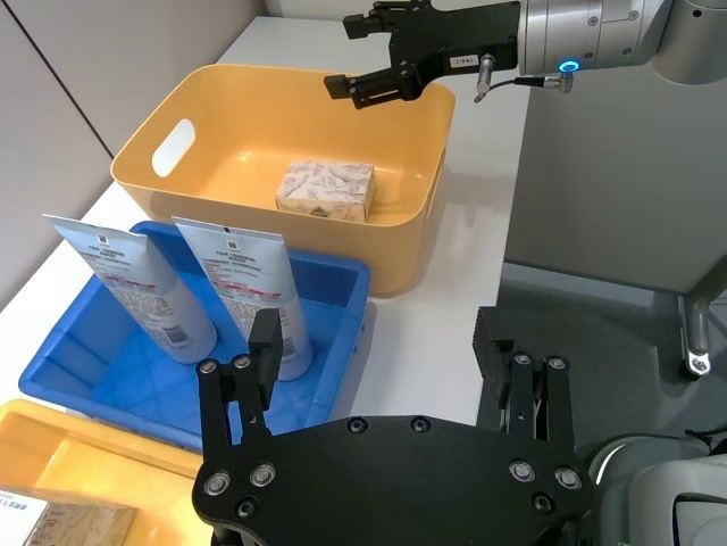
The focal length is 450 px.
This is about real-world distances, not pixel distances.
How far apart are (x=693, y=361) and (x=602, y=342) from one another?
22.4 cm

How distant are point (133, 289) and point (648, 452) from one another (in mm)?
1044

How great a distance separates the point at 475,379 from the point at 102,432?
0.285m

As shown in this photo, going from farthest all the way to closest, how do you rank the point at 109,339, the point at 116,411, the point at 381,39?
1. the point at 381,39
2. the point at 109,339
3. the point at 116,411

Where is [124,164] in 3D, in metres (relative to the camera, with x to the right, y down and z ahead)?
(-0.210, -0.096, 0.391)

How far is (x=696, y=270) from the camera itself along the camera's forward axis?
45.42 inches

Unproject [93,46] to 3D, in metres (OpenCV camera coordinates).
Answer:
(-0.291, -0.247, 0.479)

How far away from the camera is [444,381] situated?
0.377 m

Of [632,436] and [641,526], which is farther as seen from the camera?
[632,436]

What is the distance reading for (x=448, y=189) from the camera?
20.10 inches

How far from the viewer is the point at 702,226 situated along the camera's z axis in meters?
1.020

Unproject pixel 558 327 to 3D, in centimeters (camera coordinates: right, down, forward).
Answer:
(59.0, 16.0, 134.0)

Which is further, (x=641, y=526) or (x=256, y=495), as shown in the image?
(x=641, y=526)

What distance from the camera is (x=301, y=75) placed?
44.3cm

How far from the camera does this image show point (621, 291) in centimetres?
140.5

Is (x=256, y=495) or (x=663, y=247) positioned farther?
(x=663, y=247)

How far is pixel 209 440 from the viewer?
0.131 metres

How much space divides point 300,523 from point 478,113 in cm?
58.5

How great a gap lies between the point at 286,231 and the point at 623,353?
125.1 centimetres

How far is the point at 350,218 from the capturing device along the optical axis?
44.2 cm

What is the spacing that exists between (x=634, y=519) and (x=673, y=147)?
0.690 m

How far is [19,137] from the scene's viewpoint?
43.0cm

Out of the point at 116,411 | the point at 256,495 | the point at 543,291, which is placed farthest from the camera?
the point at 543,291
